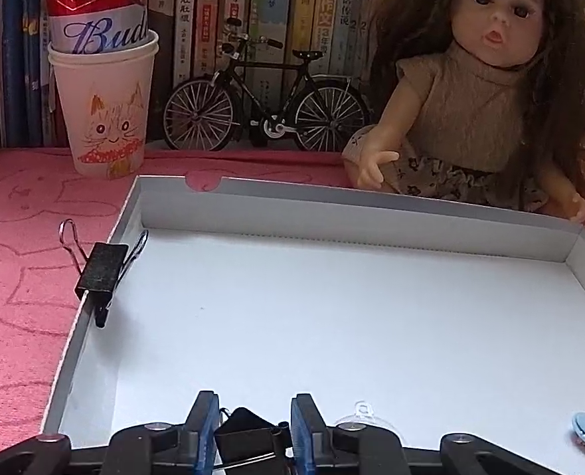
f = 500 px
Operator: Pixel (x=428, y=12) nearer to the lens than the black binder clip located at (x=254, y=457)?
A: No
B: Yes
Robot: A
Operator: Tell me the distance from the camera to the doll located at (x=481, y=86).
A: 15cm
B: 32cm
Robot: B
Operator: Work out how far pixel (x=584, y=98) is from the camera's viewpoint.
A: 31cm
B: 15cm
Robot: A
Operator: How do pixel (x=248, y=4) and pixel (x=295, y=212) compare, which is closer to the camera?
A: pixel (x=295, y=212)
B: pixel (x=248, y=4)
Robot: A
Operator: Give me the range from the camera to pixel (x=574, y=133).
A: 32cm
B: 59cm
Robot: A
Operator: How far is pixel (x=252, y=250) from me, looking through this camera?
A: 28cm
B: 41cm
Robot: A
Operator: What's the z-distance of pixel (x=473, y=149) from the camera?
A: 59cm
B: 34cm
Robot: B
Operator: In the actual world, the doll located at (x=481, y=86) is how far from the black binder clip located at (x=254, y=457)?
A: 21cm
B: 29cm
Robot: B
